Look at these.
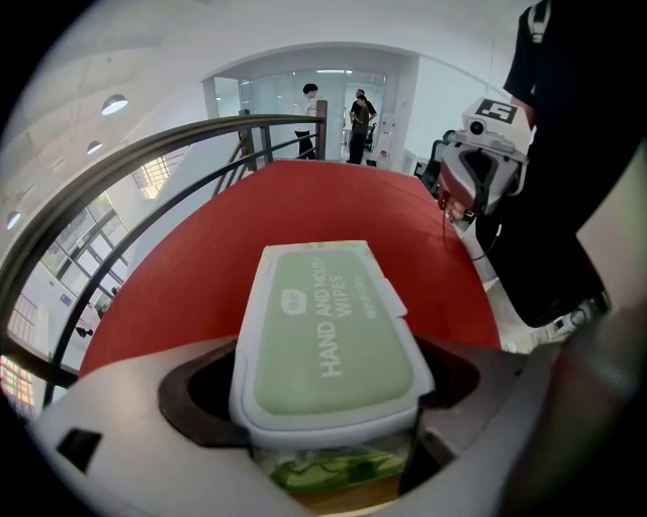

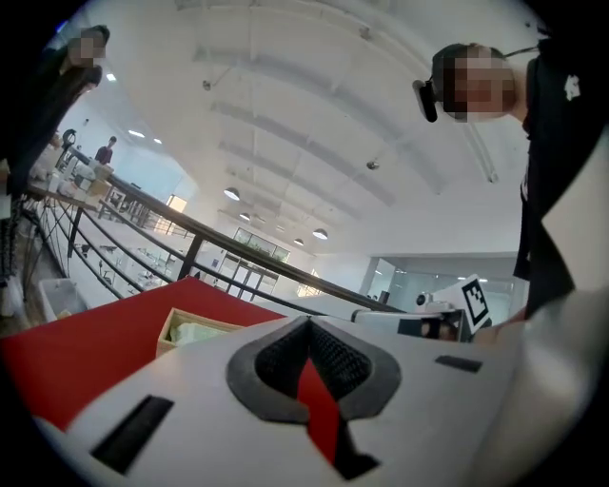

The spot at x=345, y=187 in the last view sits 153.3 in from the camera.
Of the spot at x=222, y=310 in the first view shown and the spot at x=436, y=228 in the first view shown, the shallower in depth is the spot at x=222, y=310 in the first view shown.
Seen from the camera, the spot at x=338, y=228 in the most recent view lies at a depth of 237.8 in.
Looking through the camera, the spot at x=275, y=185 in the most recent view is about 199.8 in away.
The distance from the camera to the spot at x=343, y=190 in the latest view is 159.9 in.
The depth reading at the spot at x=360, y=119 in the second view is 76.1 in.
